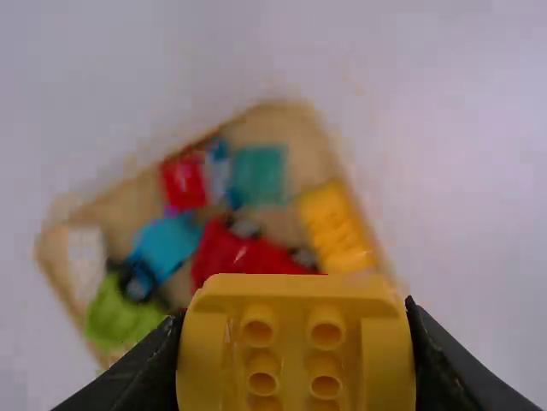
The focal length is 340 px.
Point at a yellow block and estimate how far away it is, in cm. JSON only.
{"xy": [272, 342], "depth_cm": 7.3}
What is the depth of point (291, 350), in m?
0.080
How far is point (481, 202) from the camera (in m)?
0.214
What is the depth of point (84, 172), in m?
0.273
